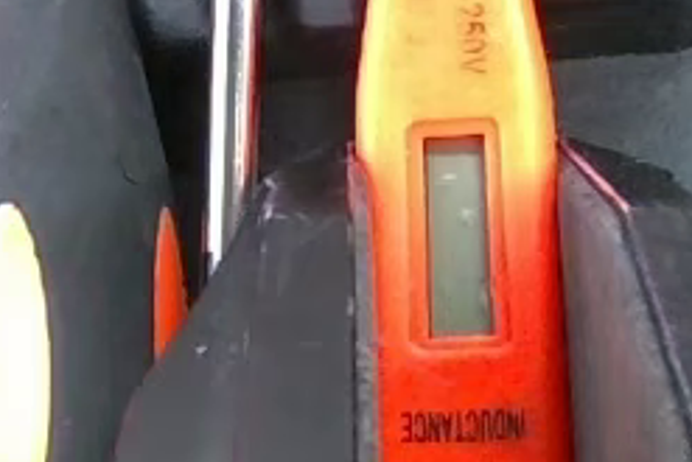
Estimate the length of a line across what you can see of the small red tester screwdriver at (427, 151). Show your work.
True span ~ 1.7 cm
Opposite edges: (357, 154), (555, 148)
Apparent span = sqrt((555 - 357)**2 + (154 - 148)**2) = 198 px
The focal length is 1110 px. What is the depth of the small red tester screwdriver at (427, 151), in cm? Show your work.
Distance = focal length * true span / apparent span = 1110 * 1.7 / 198 = 9.5 cm
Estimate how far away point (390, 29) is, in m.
0.097
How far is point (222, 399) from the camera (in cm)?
6.6
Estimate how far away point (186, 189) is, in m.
0.115
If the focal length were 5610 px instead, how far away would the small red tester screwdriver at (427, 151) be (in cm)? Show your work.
Distance = focal length * true span / apparent span = 5610 * 1.7 / 198 = 48.2 cm
